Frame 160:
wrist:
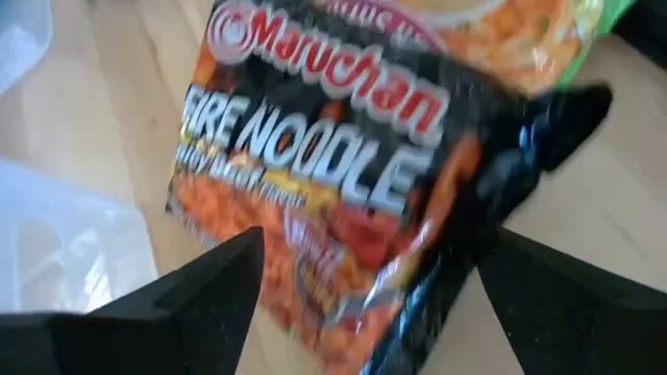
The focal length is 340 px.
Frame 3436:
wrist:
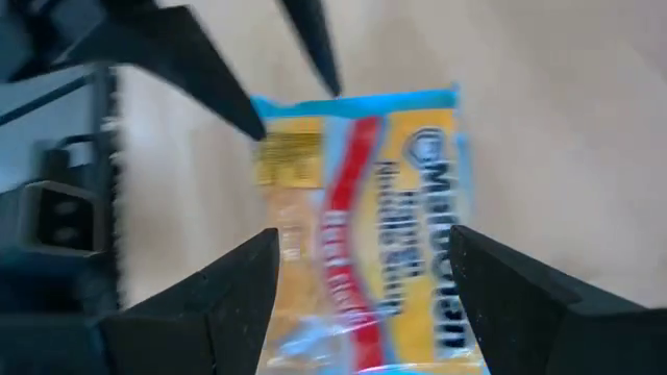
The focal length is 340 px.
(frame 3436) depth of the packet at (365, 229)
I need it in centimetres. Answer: ~15 cm
